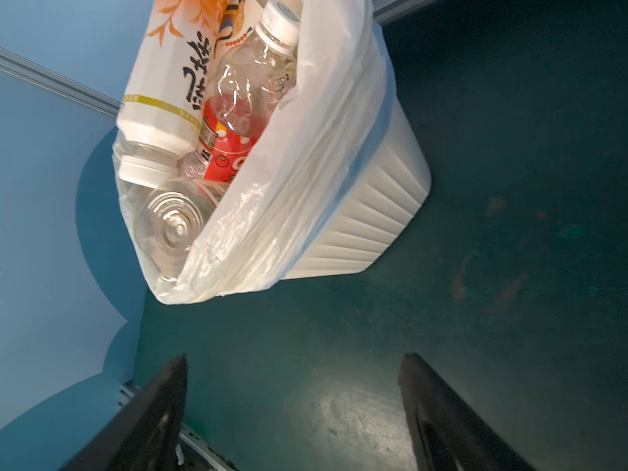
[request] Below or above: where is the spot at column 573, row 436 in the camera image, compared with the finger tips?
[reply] below
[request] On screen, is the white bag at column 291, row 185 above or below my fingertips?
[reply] above
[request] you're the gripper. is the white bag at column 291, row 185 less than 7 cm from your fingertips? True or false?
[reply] false
